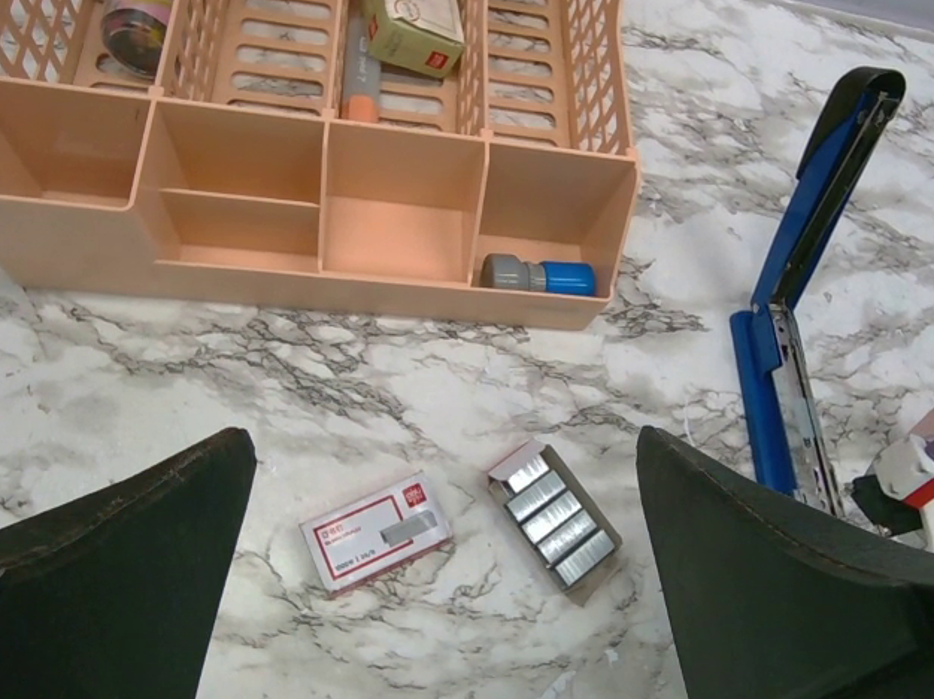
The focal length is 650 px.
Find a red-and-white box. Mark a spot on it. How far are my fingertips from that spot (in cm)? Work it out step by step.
Where the fingertips would meet: at (442, 443), depth ≈ 14.9 cm
Red-and-white box: at (387, 528), depth ≈ 32.3 cm
Forward = object depth - fingertip depth = 32.3 - 14.9 = 17.4 cm
Right of the fingertips ≈ -3.6 cm
Down from the fingertips ≈ 6.5 cm
Straight-line distance = √(forward² + right² + down²) = √(17.4² + (-3.6)² + 6.5²) = 18.9 cm
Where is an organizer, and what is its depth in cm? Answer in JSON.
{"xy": [285, 207], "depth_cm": 33.0}
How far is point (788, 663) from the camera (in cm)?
7.9
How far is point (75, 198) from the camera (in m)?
0.365
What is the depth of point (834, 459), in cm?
40.5
